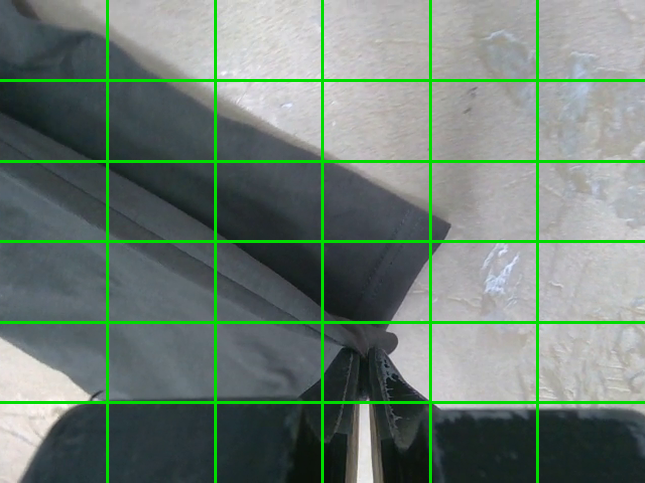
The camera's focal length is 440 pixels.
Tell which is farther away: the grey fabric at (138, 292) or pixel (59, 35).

When the grey fabric at (138, 292) and pixel (59, 35) are compared by camera distance, the farther is the grey fabric at (138, 292).

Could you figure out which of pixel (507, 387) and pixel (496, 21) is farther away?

Of the pair pixel (507, 387) and pixel (496, 21), the one farther out is pixel (507, 387).

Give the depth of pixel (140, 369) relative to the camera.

Looking through the camera, pixel (140, 369) is about 21.9 cm away.

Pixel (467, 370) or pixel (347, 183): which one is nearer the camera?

Comparing pixel (467, 370) and pixel (347, 183), the smaller distance from the camera belongs to pixel (347, 183).

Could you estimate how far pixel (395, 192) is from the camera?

From the viewpoint of this photo, pixel (395, 192) is 16.2 cm away.

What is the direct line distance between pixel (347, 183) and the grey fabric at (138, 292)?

The Euclidean distance from pixel (347, 183) to the grey fabric at (138, 292) measures 10.3 cm.

